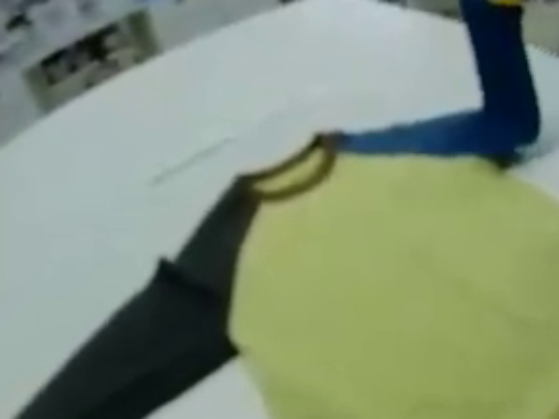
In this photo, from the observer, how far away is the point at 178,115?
0.73 m

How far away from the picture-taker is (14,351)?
0.40 meters

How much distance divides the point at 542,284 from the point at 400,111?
34.1cm

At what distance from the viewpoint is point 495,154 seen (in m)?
0.46

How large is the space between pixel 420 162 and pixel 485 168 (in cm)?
7.8

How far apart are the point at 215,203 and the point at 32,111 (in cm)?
211.0

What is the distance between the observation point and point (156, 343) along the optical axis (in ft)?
1.21

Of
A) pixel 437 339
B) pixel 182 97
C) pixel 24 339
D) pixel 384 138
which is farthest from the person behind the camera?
pixel 182 97

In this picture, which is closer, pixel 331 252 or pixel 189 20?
pixel 331 252

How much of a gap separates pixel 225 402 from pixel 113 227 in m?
0.31

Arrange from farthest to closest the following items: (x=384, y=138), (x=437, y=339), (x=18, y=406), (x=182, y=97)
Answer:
(x=182, y=97) > (x=384, y=138) > (x=18, y=406) > (x=437, y=339)

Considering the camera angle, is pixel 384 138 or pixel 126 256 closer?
pixel 126 256

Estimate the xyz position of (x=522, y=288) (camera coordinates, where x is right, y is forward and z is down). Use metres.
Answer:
(0.213, 0.319, 0.064)

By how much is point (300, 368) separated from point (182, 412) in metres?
0.11

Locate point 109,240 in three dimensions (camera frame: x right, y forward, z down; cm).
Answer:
(-21.9, 50.5, 3.5)

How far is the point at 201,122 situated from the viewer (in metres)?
0.68

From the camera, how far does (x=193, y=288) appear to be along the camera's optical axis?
40.7 cm

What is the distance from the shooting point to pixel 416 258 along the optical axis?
14.65 inches

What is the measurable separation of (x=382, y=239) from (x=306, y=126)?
253 mm

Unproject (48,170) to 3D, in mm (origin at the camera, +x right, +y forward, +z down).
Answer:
(-448, 724, -89)

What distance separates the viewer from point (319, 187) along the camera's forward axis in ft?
1.57

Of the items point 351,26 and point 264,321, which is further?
point 351,26

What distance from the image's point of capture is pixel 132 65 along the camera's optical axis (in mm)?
3523
